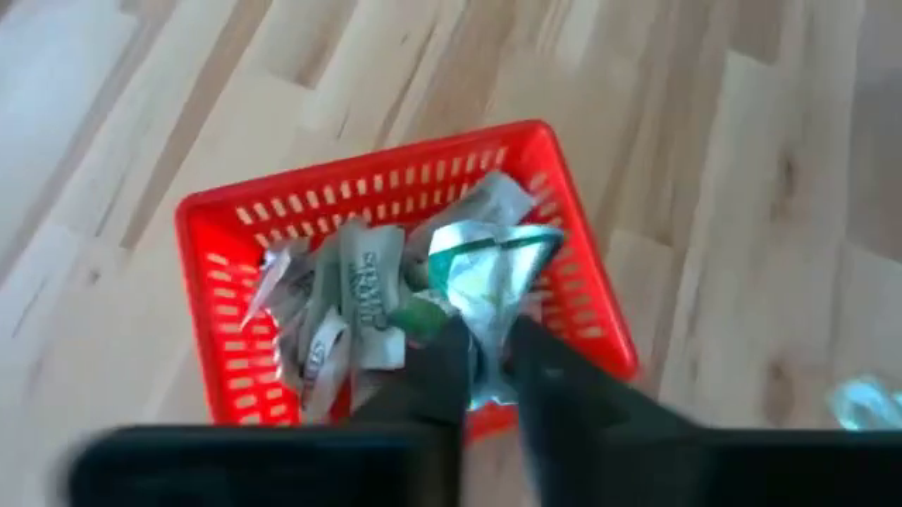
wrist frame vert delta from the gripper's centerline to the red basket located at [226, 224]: 6 mm up
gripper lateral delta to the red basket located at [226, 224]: 101 mm to the left
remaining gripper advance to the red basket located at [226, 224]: 77 mm
